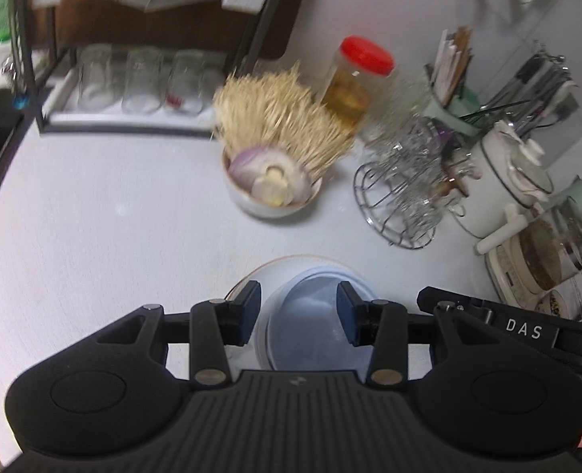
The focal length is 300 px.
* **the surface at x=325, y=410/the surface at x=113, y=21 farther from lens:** the surface at x=113, y=21
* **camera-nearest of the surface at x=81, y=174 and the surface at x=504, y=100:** the surface at x=81, y=174
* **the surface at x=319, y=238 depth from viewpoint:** 391 mm
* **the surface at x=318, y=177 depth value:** 347 mm
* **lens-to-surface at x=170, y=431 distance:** 44 mm
